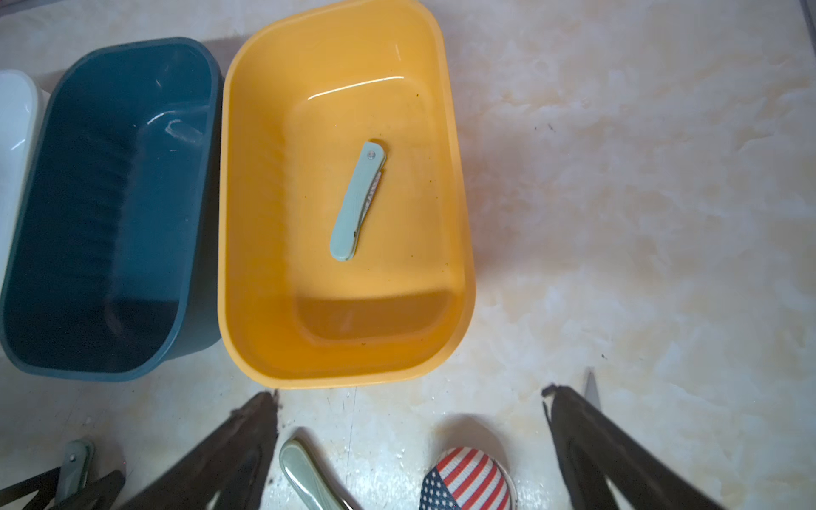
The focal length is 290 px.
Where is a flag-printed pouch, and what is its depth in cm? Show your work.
Position in the image: (467, 479)
Edge pixels: (424, 478), (509, 478)
Size in pixels = 509 - 424 = 85 px
True size ≈ 5.5 cm
Distance from the camera = focal length · true size / size in pixels = 290 · 5.5 / 85 = 18.8 cm
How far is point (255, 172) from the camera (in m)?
0.229
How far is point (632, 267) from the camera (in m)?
0.211
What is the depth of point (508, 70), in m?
0.251
